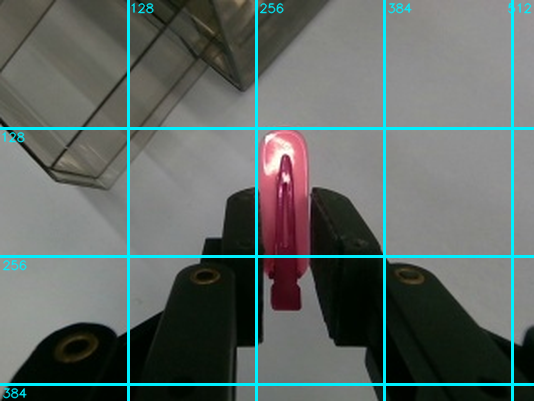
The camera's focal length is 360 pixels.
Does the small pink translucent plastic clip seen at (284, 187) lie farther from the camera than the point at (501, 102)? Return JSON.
{"result": false}
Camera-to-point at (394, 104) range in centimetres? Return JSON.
{"result_cm": 17.1}
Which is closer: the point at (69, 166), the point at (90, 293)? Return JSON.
{"result": "point at (69, 166)"}
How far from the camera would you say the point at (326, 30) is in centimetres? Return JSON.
{"result_cm": 18.0}
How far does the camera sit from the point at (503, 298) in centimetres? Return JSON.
{"result_cm": 15.5}
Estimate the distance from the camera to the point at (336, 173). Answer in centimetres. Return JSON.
{"result_cm": 17.0}
